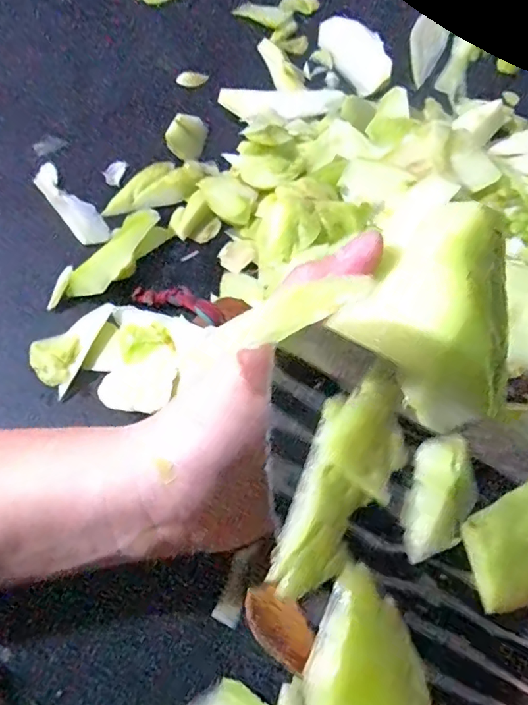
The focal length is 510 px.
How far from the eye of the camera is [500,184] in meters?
0.34

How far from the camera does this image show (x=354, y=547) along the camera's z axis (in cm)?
12.4

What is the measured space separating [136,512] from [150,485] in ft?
0.04

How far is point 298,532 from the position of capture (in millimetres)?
119

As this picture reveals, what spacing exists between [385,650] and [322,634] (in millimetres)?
14

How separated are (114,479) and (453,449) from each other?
11.0 centimetres

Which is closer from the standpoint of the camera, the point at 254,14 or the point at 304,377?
the point at 304,377

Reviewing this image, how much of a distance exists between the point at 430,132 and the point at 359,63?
0.483 ft

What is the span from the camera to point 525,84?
18.30 inches

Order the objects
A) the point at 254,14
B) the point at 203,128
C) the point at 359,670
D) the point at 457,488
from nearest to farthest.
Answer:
the point at 359,670, the point at 457,488, the point at 203,128, the point at 254,14

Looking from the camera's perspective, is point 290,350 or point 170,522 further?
point 170,522

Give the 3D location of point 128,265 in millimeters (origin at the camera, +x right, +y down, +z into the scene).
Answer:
(-84, -53, 317)

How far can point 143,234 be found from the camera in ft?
1.09

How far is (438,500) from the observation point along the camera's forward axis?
0.13 m

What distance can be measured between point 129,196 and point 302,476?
0.948ft

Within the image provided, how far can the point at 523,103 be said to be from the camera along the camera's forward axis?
45.4cm

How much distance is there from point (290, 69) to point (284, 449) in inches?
16.24

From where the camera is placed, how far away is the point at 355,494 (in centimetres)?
12.6

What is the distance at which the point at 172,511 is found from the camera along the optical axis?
0.17 metres

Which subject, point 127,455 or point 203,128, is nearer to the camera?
point 127,455

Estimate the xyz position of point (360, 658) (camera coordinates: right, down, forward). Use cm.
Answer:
(2.1, 6.7, 11.2)

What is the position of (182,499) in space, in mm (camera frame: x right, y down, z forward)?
(-28, 49, 173)

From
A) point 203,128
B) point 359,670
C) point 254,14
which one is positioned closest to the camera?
point 359,670
